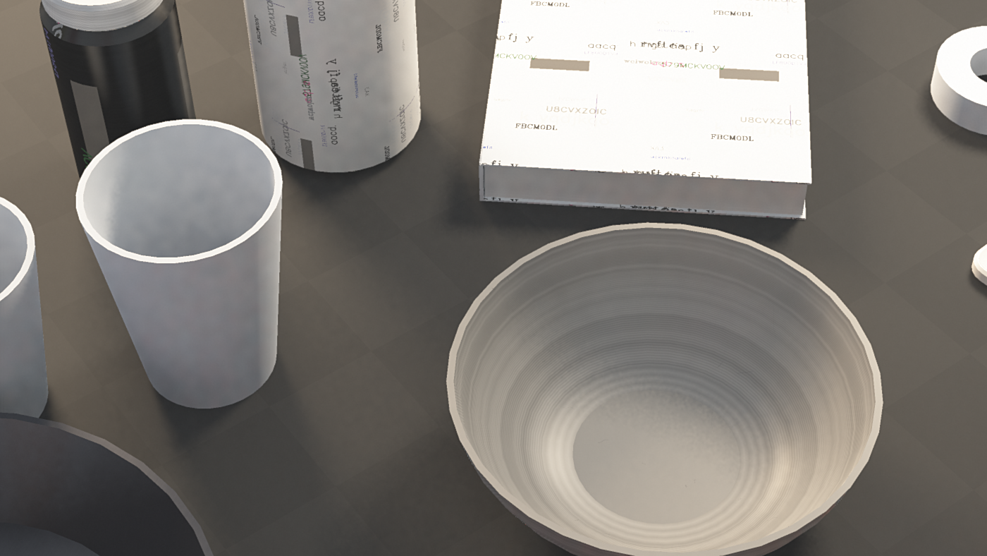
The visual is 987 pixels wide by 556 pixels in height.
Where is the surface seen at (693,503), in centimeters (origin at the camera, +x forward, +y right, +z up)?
(77.5, 8.5, -9.6)

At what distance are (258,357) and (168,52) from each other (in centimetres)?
15.4

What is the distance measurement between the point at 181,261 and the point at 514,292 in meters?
0.153

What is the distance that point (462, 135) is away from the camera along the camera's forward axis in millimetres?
939

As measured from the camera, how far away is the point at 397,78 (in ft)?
2.917

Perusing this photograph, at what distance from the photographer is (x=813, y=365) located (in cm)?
79.4

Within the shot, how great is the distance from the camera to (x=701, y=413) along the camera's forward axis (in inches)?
31.82

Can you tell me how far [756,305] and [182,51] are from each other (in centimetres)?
29.7

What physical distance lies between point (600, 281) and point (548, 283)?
0.084 feet

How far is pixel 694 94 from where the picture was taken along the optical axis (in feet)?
3.023

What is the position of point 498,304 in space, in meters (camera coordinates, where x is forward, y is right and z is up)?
(0.795, 0.002, -0.012)

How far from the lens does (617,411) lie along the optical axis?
809mm

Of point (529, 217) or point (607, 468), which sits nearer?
point (607, 468)

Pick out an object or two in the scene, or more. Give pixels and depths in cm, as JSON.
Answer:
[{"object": "bowl", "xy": [663, 393], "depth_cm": 81.6}]

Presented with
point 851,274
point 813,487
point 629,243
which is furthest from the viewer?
point 851,274

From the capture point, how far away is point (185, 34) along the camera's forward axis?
99.7 cm

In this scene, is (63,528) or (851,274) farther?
(851,274)

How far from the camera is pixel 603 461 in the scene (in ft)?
2.594
